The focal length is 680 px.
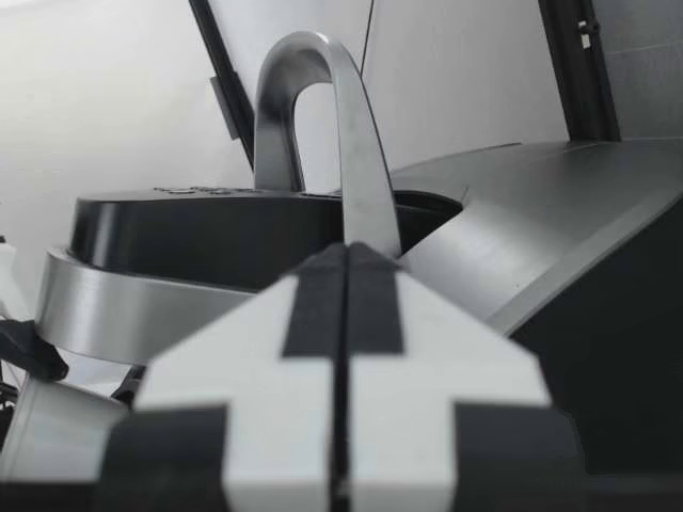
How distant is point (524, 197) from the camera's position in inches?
11.13

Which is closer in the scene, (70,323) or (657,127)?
(70,323)

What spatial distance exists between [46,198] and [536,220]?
0.753 meters

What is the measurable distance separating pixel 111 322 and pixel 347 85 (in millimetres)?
126

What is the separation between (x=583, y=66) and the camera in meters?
0.387

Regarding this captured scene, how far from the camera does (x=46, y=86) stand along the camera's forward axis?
0.802 m

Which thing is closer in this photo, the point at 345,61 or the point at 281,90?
the point at 345,61

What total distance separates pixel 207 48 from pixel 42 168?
0.881ft

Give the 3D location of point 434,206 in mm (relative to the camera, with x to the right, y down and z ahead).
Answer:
(45, -28, 320)

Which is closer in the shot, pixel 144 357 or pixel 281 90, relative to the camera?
pixel 144 357

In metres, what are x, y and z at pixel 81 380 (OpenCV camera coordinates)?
(-0.382, 0.170, 1.010)

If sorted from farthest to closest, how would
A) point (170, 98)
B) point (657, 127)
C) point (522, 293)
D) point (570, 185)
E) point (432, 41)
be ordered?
1. point (170, 98)
2. point (432, 41)
3. point (657, 127)
4. point (570, 185)
5. point (522, 293)

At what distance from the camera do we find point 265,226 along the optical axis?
26.5cm

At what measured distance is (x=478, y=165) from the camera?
0.345m

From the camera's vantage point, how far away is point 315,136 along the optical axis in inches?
27.69

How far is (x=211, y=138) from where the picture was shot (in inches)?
32.41

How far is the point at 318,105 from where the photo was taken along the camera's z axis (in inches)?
26.42

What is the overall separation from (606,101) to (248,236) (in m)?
0.240

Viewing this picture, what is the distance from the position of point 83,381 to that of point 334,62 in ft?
2.859

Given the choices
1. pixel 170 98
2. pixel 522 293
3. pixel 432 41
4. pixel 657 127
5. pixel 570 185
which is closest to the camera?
pixel 522 293

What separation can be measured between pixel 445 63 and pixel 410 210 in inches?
9.15

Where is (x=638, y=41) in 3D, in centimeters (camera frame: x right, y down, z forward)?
(15.9, -11.9, 35.9)

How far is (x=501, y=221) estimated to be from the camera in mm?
265
